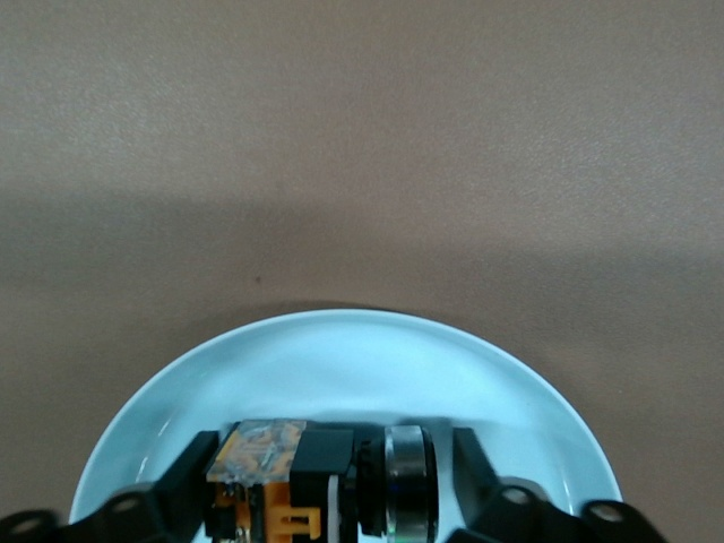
Distance and direction, both horizontal and vertical, from the gripper's aim to the plate at x=330, y=364 (cm)? Return JSON. Count right and up as positive. Answer: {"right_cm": -0.1, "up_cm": 3.4}
